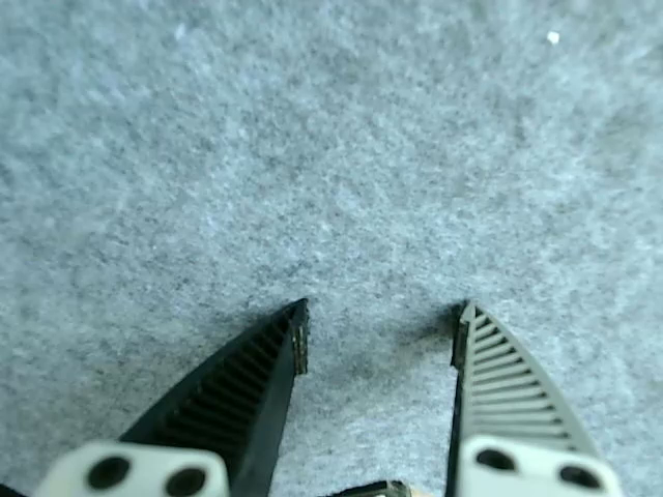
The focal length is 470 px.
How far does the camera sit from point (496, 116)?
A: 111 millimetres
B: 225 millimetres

A

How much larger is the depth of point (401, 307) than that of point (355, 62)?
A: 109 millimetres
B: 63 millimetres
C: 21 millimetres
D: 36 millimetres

D

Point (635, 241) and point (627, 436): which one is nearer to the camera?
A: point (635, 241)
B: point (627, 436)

A

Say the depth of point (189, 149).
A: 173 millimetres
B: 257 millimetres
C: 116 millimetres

C

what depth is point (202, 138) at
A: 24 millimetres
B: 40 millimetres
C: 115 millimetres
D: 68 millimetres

C

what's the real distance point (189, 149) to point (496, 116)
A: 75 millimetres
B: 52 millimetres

A

